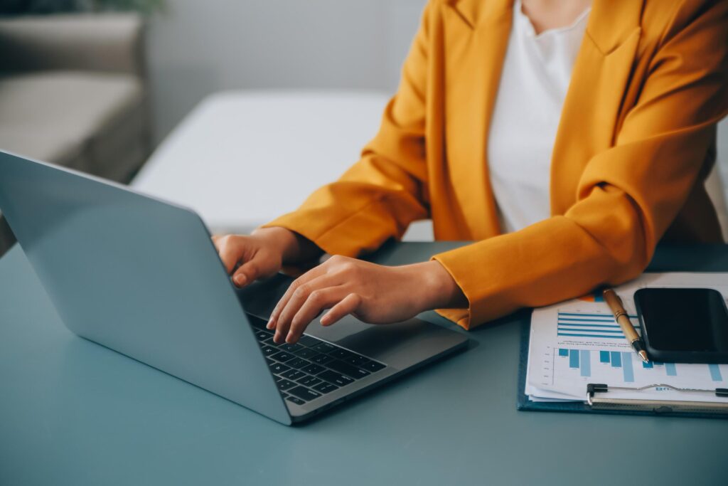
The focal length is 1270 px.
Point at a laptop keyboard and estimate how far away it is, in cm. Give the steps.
Position in the image: (311, 364)
Edge pixels: (264, 353), (383, 368)
Span in pixels = sqrt((383 - 264)**2 + (368 - 353)**2) = 120 px
Physical span ~ 11.6 cm
Distance = focal length * physical span / span in pixels = 1270 * 11.6 / 120 = 122.8 cm
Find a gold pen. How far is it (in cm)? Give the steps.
Position in the image: (625, 323)
Edge pixels: (606, 289), (646, 362)
Span in pixels = sqrt((646 - 606)**2 + (362 - 289)**2) = 83 px
Physical span ~ 8.4 cm
Distance = focal length * physical span / span in pixels = 1270 * 8.4 / 83 = 128.5 cm
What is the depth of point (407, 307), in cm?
128.9
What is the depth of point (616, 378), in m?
1.192
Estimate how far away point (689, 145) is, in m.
1.446
